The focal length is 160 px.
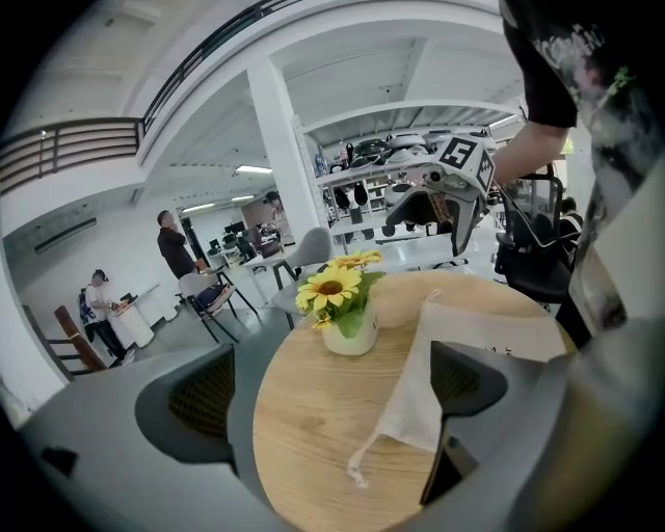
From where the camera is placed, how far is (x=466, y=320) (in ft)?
0.797

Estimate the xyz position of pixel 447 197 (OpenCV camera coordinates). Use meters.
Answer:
(0.180, -0.114, 0.211)

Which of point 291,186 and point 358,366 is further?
point 291,186

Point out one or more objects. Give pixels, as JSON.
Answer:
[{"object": "short knotted drawstring", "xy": [355, 464]}]

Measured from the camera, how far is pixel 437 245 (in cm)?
145.4

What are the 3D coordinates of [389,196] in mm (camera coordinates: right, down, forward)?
(463, -628, 1272)

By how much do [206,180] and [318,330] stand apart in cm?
462.0

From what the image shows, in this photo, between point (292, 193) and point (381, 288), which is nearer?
point (381, 288)

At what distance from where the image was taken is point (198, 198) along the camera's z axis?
384.9cm

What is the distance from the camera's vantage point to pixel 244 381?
3.151 ft

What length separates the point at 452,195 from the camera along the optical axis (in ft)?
0.669

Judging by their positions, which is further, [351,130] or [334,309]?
[351,130]

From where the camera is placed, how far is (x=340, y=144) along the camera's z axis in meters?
1.439

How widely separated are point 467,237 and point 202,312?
1877 millimetres

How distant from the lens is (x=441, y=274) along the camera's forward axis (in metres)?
0.400

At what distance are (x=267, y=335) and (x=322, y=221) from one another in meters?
1.210

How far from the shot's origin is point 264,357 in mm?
1162

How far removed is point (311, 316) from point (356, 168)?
1.064 m
